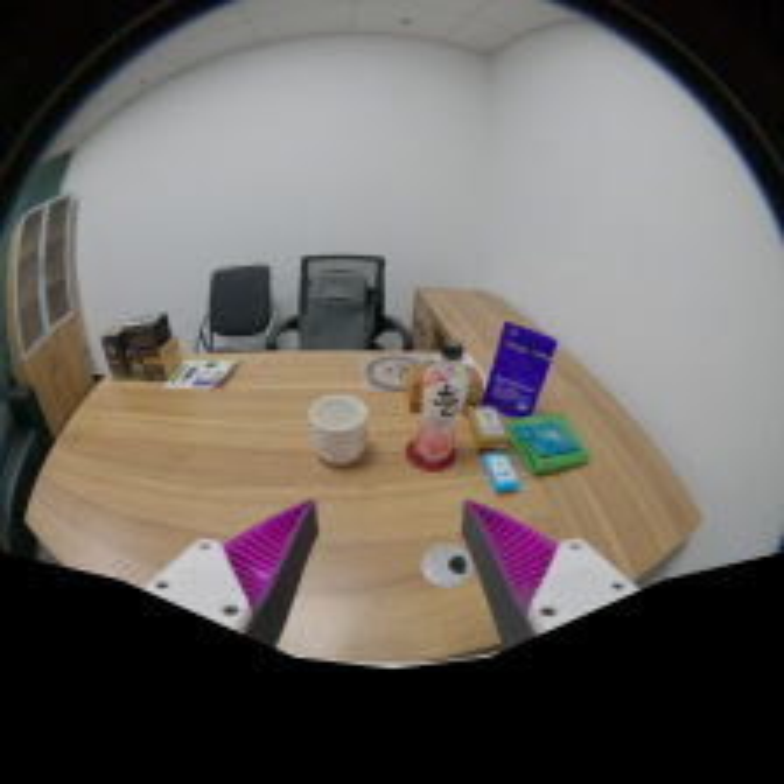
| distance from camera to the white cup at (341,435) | 44 centimeters |
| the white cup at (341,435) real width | 8 centimeters |
